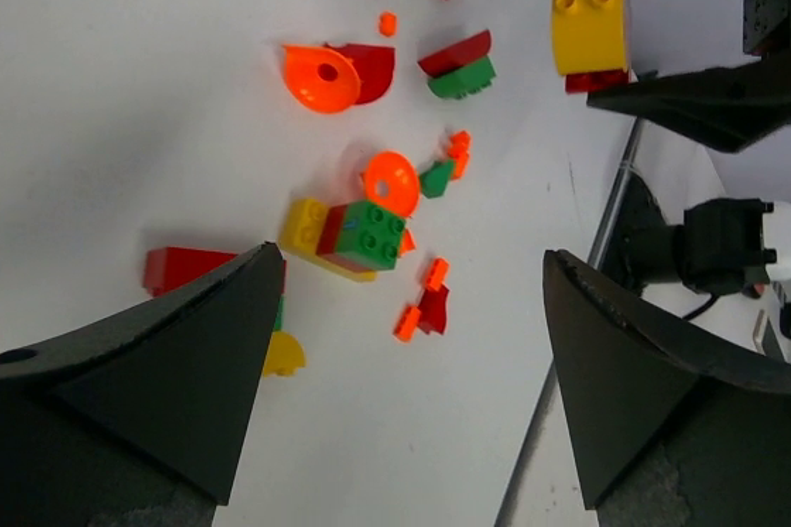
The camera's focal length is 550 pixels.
Starting at the yellow brick seen at (589, 3) in the picture, which horizontal direction leads away from the green brick seen at (372, 231), left or right? right
If a laser dot intended for the green brick seen at (372, 231) fell on the yellow brick seen at (589, 3), would the dot be off to the right or left of where it should be? right
Counting pixel rows from the top of the image, which of the yellow brick seen at (589, 3) or the green brick seen at (372, 231) has the higher row index? the green brick
